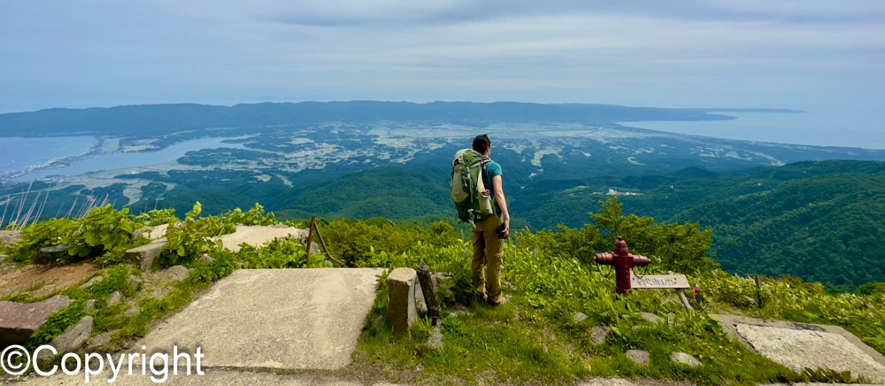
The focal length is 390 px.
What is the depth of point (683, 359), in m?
4.785
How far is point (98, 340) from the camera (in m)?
4.918
